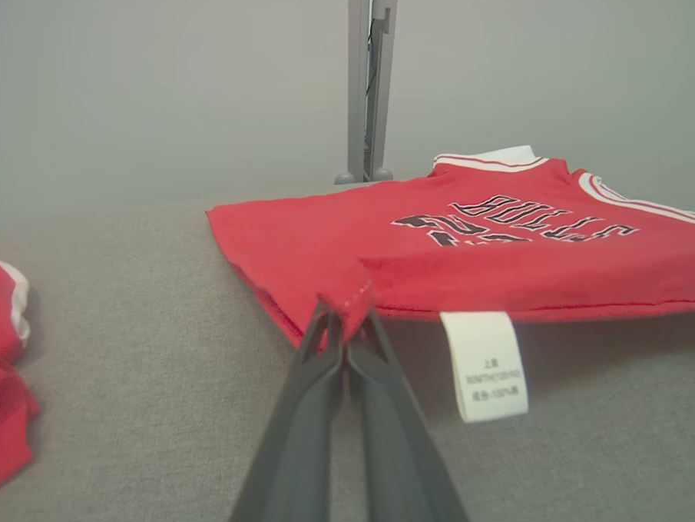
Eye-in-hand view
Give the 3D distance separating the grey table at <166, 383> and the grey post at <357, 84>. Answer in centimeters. 54.1 centimeters
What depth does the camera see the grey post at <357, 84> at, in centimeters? 61.1 centimeters
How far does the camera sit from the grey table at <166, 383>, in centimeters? 22.6 centimeters
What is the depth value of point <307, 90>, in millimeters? 600 millimeters
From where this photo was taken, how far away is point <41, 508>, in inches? 7.0 inches
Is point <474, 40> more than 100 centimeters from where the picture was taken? no
